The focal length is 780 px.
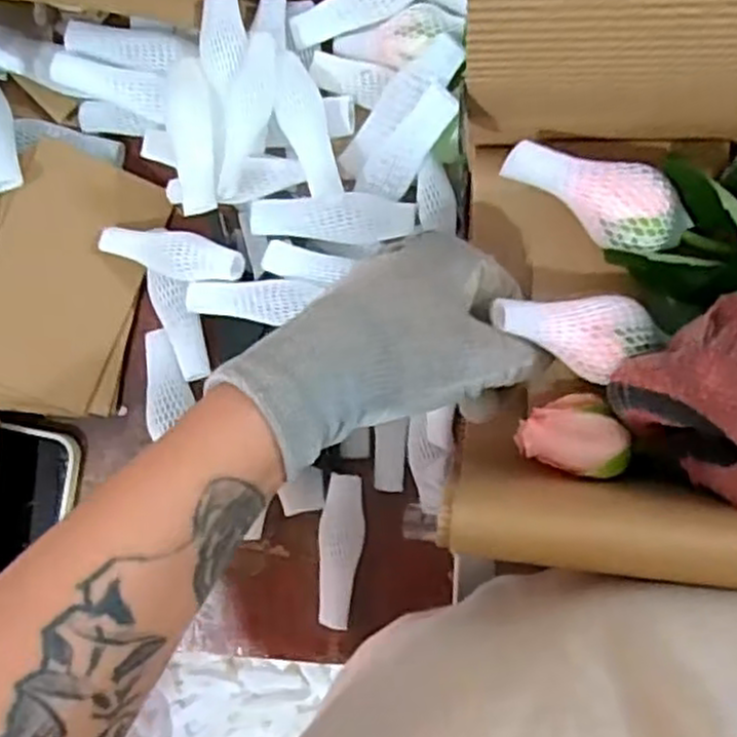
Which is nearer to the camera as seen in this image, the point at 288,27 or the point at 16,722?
the point at 16,722

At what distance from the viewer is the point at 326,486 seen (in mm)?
440

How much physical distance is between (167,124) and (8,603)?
258mm

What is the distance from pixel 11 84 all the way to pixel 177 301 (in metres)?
0.160

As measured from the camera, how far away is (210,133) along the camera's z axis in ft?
1.344

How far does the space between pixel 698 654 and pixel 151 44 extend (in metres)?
0.399

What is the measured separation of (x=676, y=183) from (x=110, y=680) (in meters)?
0.285

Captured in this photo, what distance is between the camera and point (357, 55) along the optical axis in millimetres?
435

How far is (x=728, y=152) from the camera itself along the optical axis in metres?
0.334

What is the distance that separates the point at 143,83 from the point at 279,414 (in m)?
0.248

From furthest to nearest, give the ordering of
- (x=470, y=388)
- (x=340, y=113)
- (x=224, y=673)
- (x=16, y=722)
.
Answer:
(x=224, y=673)
(x=340, y=113)
(x=470, y=388)
(x=16, y=722)

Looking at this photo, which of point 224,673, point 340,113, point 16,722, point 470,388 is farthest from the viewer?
point 224,673

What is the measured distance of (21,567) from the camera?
0.894 feet

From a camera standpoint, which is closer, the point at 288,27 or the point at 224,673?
the point at 288,27

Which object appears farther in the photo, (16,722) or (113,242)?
(113,242)

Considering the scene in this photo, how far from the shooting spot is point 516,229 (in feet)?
1.150

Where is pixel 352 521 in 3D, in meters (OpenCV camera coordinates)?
(-0.009, 0.086, 0.438)

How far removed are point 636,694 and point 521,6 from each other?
211 mm

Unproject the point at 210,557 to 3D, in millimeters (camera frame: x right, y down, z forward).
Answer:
(-57, 68, 282)

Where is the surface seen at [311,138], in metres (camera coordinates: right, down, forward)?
(-0.030, -0.121, 0.411)

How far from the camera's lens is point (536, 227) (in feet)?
1.143

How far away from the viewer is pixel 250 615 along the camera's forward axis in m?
0.461

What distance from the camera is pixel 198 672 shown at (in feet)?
3.870
